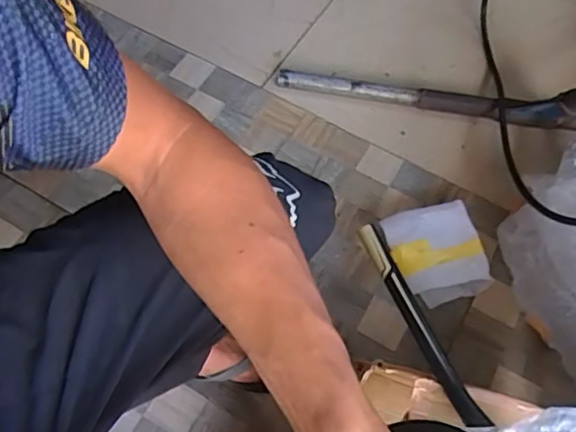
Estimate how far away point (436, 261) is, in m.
0.910
